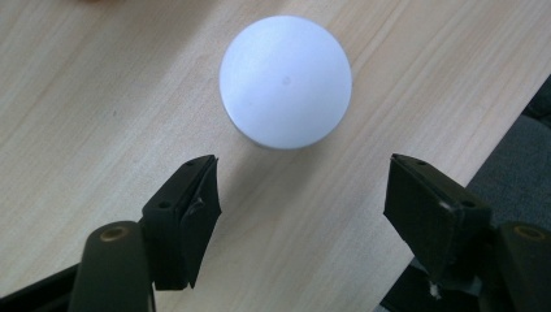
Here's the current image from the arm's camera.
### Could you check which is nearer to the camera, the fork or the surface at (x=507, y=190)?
no fork in this image

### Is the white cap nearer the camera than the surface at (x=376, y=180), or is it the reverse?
the white cap

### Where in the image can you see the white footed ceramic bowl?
can't see any white footed ceramic bowl

